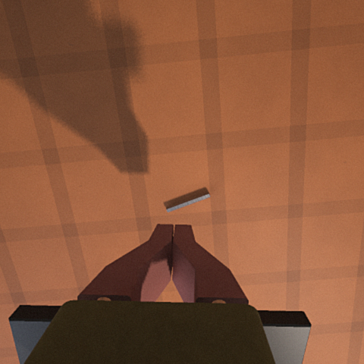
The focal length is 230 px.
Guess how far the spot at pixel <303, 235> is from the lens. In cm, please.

17.3 cm

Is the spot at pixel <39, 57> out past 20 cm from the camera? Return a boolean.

False

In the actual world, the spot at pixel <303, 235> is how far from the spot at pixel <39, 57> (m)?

0.217 m

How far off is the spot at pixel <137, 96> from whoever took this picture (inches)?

5.9 in

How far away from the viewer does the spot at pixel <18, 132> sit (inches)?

6.3 in

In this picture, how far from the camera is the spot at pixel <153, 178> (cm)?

16.5 cm

